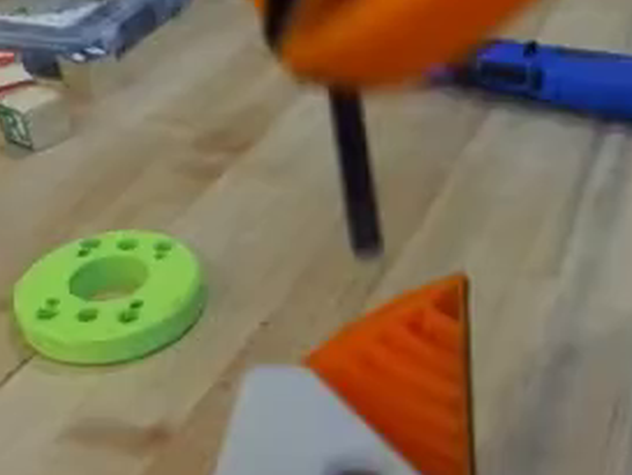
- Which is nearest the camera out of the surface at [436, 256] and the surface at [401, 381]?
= surface at [401, 381]
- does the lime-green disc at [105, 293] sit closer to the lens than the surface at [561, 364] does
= no
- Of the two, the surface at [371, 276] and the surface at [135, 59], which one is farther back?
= surface at [135, 59]
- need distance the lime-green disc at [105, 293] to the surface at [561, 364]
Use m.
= 0.237
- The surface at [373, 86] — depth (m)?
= 0.103
